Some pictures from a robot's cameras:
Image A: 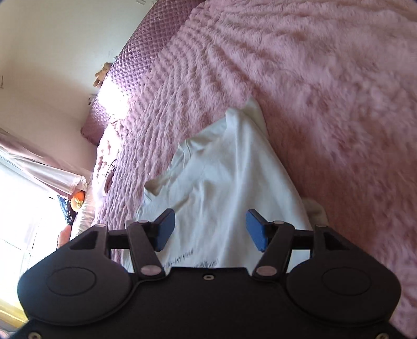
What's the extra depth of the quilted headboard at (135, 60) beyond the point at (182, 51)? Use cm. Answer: 36.6 centimetres.
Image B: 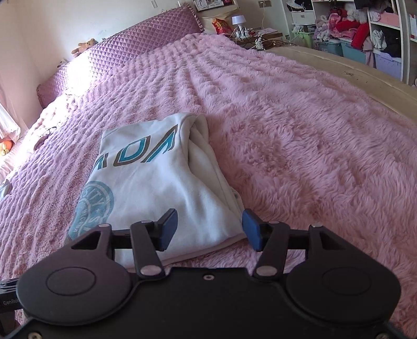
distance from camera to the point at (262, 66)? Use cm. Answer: 51.1 centimetres.
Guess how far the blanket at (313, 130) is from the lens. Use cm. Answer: 21.9 centimetres.
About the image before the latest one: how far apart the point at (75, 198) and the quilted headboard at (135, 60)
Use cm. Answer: 142.5 centimetres.
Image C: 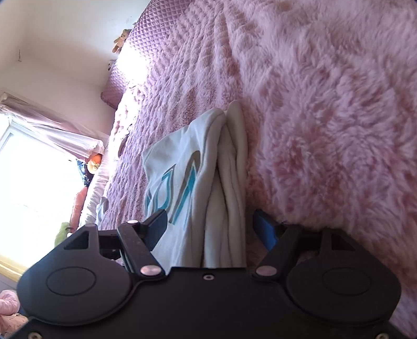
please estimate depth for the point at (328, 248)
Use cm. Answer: 6.1 centimetres.
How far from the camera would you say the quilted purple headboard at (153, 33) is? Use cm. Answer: 145.5 centimetres.
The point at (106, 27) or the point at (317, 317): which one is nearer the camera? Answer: The point at (317, 317).
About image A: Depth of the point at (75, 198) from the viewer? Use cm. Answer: 150.1 centimetres.
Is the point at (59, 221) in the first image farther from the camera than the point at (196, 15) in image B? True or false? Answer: True.
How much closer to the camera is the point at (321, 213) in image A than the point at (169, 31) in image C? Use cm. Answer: 124.4 centimetres.
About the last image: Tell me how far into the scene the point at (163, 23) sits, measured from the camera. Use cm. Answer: 137.2 centimetres.
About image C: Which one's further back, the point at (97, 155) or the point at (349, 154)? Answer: The point at (97, 155).
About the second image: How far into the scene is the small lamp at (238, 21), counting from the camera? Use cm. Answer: 112.9 centimetres.
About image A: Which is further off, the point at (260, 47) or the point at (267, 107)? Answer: The point at (260, 47).
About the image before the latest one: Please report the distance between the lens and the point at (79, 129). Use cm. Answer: 74.2 centimetres.
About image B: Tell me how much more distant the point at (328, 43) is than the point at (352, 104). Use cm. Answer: 114.8 centimetres.
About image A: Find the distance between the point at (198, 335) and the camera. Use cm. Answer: 3.3 centimetres.
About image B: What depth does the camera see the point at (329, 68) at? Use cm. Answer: 55.1 centimetres.
